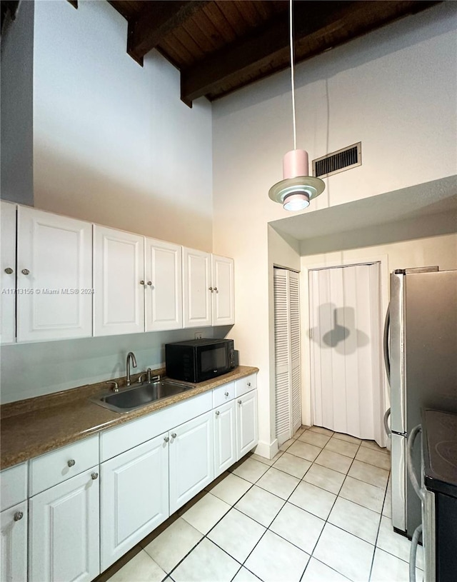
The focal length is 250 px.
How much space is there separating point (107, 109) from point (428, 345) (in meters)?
2.94

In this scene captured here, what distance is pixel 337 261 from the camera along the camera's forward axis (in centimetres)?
294

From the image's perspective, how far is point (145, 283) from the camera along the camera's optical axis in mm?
1828

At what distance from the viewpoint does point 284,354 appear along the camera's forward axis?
2.75 m

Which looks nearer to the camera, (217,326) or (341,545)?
(341,545)

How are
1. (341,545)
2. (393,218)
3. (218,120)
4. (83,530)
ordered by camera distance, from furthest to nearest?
1. (218,120)
2. (393,218)
3. (341,545)
4. (83,530)

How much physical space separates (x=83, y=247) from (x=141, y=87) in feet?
5.97

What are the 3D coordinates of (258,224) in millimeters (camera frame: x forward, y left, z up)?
(2561, -302, 678)

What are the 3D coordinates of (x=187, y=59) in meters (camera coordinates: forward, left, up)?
(2.55, 0.42, 2.35)

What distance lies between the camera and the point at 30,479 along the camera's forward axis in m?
1.08

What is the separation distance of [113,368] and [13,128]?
184 centimetres

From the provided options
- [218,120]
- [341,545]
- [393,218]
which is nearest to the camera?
[341,545]

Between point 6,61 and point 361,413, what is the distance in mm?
4395

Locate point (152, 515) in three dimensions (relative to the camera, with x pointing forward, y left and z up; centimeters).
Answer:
(152, 46, -136)

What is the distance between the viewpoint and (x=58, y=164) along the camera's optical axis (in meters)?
1.76

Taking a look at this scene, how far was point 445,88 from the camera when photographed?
1.74 m

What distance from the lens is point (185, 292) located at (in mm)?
2137

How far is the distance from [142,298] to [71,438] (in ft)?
2.96

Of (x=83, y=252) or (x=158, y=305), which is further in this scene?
(x=158, y=305)

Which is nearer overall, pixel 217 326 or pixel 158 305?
pixel 158 305

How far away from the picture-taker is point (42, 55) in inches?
66.7

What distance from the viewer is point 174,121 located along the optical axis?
2.61 meters

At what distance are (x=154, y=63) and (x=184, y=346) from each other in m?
2.73
